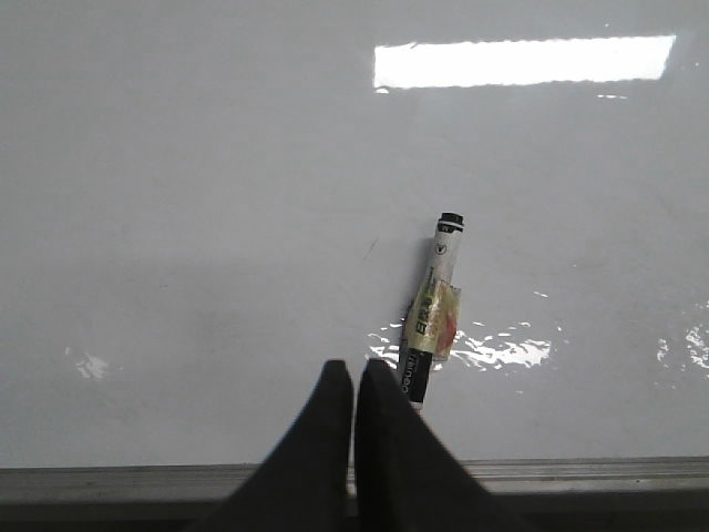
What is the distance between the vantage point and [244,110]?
1.130 ft

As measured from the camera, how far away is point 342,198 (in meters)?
0.338

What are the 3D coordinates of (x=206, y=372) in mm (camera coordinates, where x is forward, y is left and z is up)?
(320, 87, -75)

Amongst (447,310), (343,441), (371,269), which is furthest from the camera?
(371,269)

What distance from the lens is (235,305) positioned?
0.326 metres

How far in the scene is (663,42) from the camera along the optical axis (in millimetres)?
359

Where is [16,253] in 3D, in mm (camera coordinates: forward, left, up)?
(325, 200, -6)

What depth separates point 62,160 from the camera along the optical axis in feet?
1.099

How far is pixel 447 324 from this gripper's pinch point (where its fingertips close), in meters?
0.204

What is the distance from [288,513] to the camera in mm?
63

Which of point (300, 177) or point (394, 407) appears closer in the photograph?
point (394, 407)

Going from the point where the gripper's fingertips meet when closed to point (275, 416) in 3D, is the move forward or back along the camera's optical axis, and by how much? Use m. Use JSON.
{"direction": "forward", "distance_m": 0.202}

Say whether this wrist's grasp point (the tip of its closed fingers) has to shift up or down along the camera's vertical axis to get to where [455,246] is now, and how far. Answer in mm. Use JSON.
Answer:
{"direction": "up", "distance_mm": 31}

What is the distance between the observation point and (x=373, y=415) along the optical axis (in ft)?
0.294

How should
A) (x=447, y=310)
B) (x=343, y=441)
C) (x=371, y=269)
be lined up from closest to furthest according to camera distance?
(x=343, y=441) → (x=447, y=310) → (x=371, y=269)

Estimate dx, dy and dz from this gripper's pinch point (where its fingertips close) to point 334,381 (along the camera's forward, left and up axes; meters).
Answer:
(-0.016, 0.003, 0.008)

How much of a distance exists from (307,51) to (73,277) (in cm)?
19.9

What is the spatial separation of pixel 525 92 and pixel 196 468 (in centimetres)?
30.2

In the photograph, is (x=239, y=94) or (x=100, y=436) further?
(x=239, y=94)

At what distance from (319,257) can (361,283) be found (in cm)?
3.0

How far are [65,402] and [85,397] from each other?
0.011 meters

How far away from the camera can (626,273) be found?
0.337 m

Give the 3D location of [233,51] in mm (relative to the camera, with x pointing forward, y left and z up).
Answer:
(350, 78, 122)

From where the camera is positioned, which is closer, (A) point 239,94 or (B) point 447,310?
(B) point 447,310

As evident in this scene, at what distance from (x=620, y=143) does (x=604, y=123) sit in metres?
0.016

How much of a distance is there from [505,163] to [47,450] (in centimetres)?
31.7

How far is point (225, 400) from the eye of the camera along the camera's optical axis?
0.318 meters
